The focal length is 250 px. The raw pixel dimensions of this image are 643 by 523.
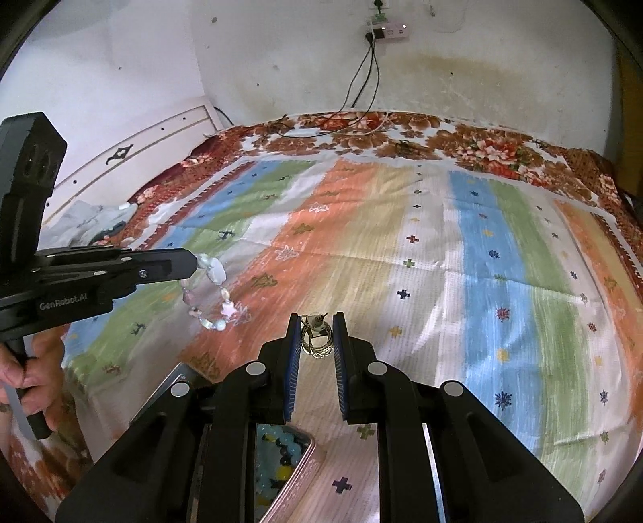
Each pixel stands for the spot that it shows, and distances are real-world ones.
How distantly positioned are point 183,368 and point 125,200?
92.4 cm

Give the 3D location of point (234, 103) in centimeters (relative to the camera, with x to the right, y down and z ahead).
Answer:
(-45.3, -84.6, 104.5)

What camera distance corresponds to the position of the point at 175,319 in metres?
0.301

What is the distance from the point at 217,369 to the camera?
0.250 m

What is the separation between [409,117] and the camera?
796 millimetres

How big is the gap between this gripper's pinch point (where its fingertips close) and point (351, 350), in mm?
39

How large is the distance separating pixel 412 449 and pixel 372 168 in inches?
25.18

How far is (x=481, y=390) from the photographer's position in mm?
189

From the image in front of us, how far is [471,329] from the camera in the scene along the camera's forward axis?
0.244 m

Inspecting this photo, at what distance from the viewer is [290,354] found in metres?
0.089

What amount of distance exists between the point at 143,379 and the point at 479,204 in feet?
2.174

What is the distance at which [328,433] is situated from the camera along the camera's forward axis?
18.6cm

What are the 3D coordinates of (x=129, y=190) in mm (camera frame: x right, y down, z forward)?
(-779, -299, 751)

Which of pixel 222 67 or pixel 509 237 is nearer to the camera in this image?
pixel 509 237

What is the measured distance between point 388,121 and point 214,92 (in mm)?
951

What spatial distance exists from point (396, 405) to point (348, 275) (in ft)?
0.915

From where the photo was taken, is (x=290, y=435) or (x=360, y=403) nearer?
(x=360, y=403)

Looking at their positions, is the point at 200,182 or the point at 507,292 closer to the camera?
the point at 507,292

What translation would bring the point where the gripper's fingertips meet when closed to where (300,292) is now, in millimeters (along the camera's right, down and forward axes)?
(-27, 1, 199)

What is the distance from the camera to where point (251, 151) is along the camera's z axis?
86.7cm

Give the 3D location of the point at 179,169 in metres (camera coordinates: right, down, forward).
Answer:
(-0.579, -0.388, 0.840)

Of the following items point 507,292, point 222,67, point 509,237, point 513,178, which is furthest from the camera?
point 222,67

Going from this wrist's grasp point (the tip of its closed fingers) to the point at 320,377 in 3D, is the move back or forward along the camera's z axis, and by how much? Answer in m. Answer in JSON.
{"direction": "forward", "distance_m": 0.105}

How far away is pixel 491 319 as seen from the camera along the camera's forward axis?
0.815 feet

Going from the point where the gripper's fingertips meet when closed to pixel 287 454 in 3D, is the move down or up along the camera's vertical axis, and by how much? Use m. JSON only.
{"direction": "down", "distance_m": 0.125}

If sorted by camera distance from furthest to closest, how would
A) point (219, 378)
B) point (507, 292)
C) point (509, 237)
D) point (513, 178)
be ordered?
point (513, 178)
point (509, 237)
point (507, 292)
point (219, 378)

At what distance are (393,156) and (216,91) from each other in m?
1.061
